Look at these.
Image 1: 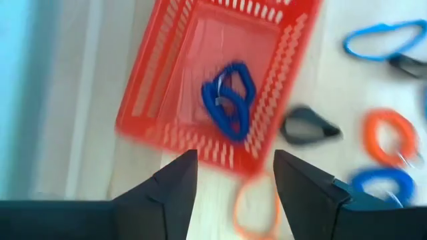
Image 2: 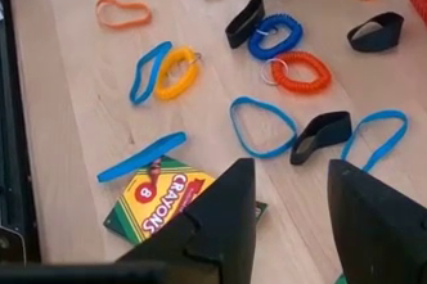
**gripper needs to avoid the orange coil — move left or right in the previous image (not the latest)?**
Left

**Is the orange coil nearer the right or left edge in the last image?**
Right

